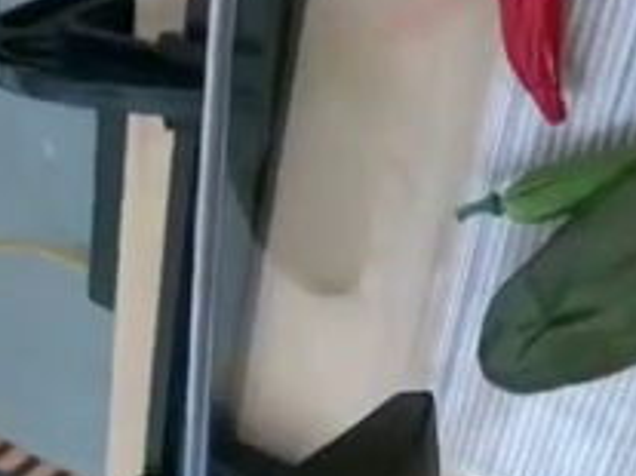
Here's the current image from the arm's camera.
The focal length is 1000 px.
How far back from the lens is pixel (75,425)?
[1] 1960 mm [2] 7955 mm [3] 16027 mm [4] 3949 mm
[1] 1960 mm
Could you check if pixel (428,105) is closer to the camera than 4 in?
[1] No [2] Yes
[1] No
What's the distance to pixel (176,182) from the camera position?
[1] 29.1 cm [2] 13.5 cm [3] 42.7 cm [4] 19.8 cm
[1] 29.1 cm
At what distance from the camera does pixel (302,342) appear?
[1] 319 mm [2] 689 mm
[1] 319 mm
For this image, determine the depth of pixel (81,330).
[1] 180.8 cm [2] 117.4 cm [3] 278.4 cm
[1] 180.8 cm
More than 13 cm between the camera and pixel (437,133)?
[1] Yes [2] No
[1] Yes
